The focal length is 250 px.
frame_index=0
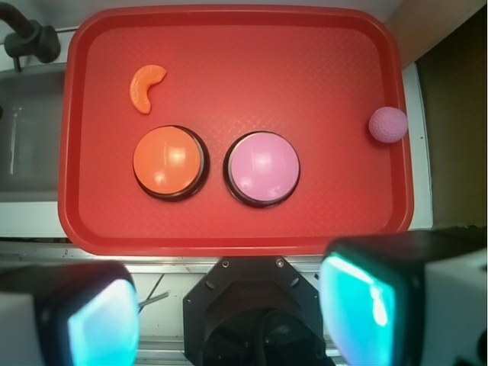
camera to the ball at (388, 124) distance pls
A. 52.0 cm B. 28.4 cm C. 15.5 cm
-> B.
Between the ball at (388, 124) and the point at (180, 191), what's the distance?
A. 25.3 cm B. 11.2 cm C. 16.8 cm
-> A.
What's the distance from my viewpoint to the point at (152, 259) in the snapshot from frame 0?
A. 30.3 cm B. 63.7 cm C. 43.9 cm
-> A.
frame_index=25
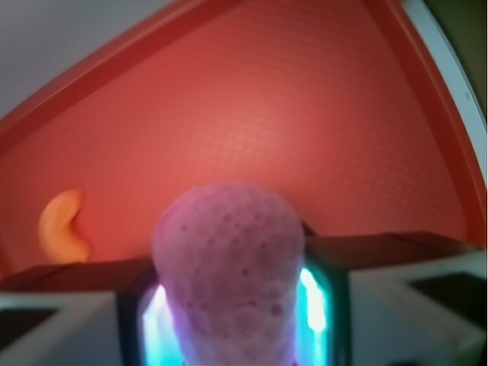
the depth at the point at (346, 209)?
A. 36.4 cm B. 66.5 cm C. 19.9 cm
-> C.
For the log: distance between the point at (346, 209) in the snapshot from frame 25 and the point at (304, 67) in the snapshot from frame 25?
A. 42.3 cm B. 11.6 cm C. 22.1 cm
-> B.
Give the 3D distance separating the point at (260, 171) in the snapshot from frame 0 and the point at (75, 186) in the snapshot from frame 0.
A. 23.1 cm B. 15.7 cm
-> A.
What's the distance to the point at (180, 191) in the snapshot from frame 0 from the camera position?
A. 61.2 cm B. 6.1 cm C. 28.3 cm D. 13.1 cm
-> C.
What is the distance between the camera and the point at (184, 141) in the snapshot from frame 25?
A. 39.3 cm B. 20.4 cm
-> B.
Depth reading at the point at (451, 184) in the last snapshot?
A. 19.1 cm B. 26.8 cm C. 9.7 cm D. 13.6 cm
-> A.
